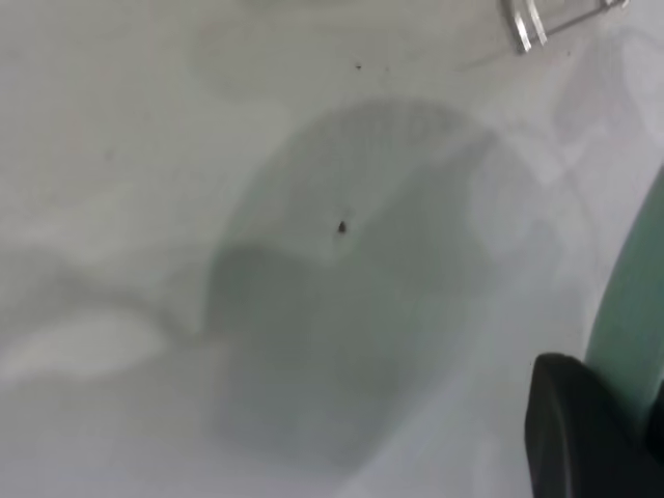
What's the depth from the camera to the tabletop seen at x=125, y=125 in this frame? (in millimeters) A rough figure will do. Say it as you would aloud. two hundred six millimetres
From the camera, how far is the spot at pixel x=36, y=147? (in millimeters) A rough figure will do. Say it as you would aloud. one hundred eighty-nine millimetres
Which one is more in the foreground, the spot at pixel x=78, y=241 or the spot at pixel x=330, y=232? the spot at pixel x=78, y=241
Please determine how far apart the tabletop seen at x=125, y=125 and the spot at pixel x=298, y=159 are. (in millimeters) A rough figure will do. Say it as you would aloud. sixty-five millimetres
